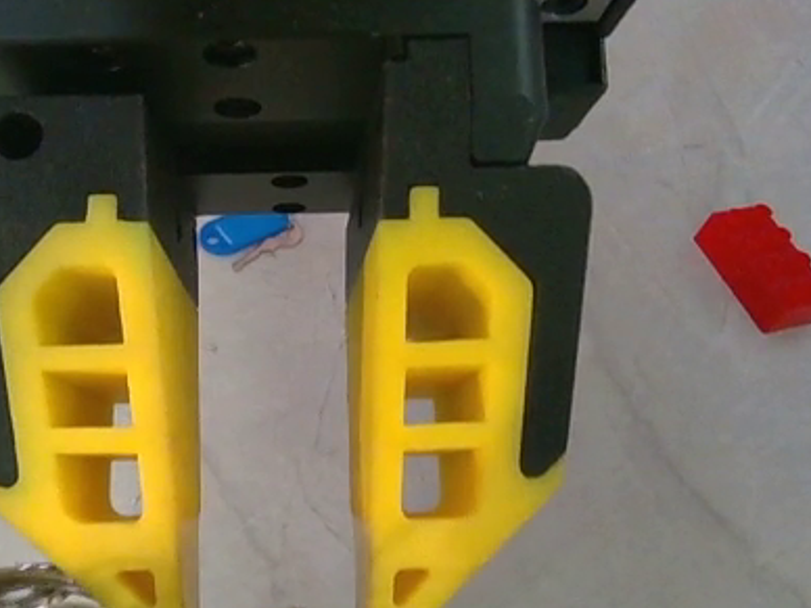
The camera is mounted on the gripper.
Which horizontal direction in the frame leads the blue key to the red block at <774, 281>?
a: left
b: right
b
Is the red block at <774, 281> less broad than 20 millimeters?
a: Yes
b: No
b
